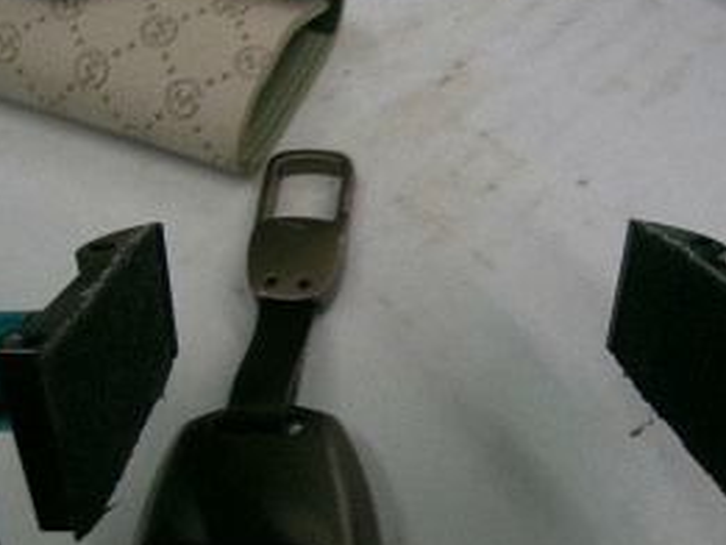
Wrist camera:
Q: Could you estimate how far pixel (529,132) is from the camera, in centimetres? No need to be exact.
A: 15 cm
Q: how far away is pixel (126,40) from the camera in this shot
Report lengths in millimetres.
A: 134 mm
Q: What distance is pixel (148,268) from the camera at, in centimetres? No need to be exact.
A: 9 cm
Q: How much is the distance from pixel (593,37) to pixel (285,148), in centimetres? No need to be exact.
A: 9 cm
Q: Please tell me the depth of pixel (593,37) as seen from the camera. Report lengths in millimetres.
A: 168 mm
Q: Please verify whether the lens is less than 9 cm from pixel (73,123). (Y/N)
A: N
